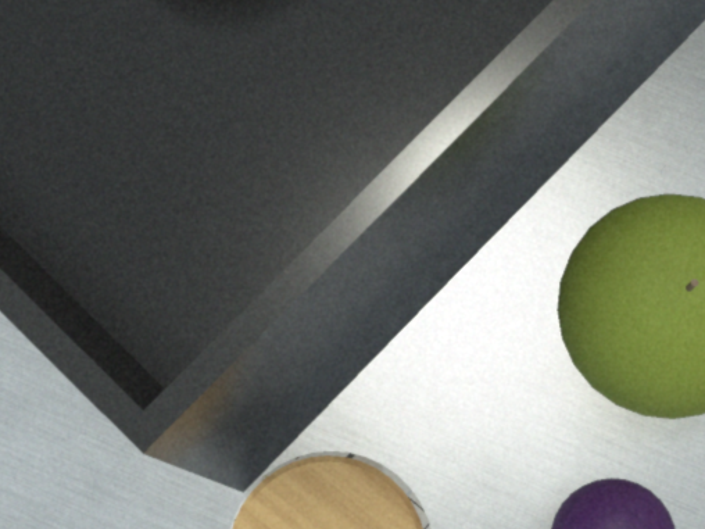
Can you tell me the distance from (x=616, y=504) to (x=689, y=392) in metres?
0.05

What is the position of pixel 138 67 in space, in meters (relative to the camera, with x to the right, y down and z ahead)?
(-0.085, -0.078, 0.603)

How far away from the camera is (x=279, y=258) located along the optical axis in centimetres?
58.6

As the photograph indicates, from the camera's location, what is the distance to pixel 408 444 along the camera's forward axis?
574 mm

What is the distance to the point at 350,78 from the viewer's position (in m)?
0.60

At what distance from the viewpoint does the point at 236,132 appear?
23.48 inches

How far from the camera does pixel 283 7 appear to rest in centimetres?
60.6

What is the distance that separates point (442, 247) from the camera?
49.6 centimetres

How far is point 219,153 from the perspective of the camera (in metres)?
0.59

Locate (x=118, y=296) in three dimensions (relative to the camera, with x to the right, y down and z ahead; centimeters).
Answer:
(-9.0, 1.2, 58.6)

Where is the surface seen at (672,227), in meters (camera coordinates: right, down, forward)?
(0.110, -0.013, 0.515)

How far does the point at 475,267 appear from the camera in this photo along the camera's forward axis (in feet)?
1.92

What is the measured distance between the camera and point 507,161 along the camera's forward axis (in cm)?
46.5
